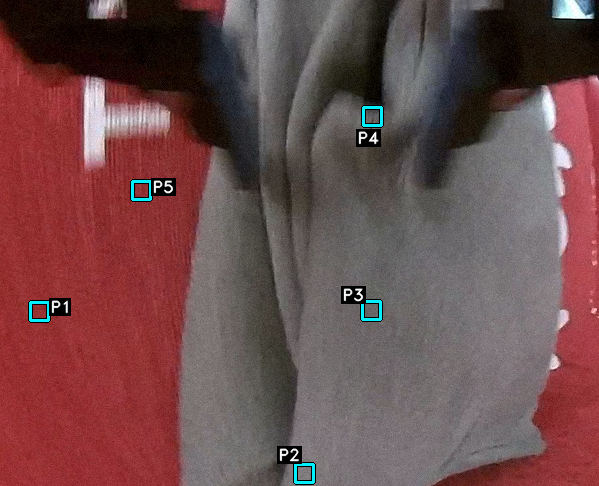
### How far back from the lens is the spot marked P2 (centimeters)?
Approx. 14.1 cm

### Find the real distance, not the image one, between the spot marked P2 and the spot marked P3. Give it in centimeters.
Approx. 6.9 cm

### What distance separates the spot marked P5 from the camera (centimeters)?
Approx. 14.3 cm

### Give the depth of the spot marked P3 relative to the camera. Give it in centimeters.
Approx. 14.3 cm

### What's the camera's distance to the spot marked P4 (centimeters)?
Approx. 13.7 cm

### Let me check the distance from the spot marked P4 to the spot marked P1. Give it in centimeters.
Approx. 13.6 cm

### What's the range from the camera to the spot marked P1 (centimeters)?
Approx. 12.6 cm

